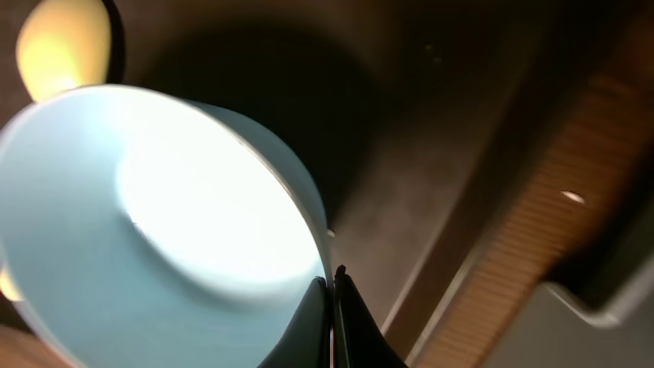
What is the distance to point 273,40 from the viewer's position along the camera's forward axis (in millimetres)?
125

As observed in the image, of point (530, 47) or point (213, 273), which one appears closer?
point (530, 47)

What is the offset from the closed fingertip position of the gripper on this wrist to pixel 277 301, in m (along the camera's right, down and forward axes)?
(-0.019, 0.015, 0.044)

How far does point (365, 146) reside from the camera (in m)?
0.135

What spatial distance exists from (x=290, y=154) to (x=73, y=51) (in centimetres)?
9.2

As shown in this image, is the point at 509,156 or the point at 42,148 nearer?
the point at 42,148

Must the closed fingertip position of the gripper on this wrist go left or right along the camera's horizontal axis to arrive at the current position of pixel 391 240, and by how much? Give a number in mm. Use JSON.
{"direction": "right", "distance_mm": 30}

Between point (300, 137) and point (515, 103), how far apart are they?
0.083m

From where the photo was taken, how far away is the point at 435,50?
0.121 meters

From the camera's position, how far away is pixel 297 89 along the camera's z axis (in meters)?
0.130

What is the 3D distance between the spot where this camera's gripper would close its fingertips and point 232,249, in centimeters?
6.0

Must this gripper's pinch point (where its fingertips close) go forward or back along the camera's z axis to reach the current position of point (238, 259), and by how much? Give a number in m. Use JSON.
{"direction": "forward", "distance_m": 0.047}

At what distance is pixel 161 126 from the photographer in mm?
123

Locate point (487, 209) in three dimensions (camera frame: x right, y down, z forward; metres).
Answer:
(0.069, 0.011, 0.139)

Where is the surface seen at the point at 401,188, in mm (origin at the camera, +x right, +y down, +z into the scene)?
(32, 3, 139)

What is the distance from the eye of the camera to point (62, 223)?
12.0 centimetres

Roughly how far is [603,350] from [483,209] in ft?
0.203

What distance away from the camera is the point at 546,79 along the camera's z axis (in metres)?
0.121

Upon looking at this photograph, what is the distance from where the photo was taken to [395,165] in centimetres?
13.6

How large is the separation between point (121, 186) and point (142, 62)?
5.1cm

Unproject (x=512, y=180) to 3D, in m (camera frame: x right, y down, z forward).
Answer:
(0.077, -0.001, 0.134)

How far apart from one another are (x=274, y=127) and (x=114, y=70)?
68 millimetres

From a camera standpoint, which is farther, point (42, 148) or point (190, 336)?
point (190, 336)

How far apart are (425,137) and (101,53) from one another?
5.12 inches

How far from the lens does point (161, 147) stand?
12.8cm
